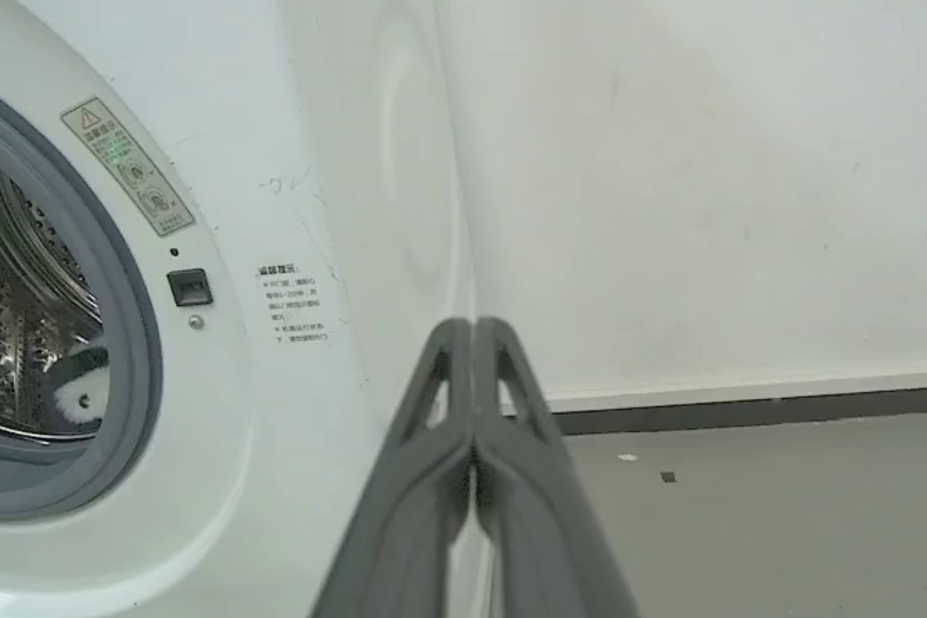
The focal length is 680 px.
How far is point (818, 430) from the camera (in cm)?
92.7
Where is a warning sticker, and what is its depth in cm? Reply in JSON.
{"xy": [92, 121], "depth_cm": 36.3}
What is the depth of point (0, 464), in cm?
54.1
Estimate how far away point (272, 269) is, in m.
0.365
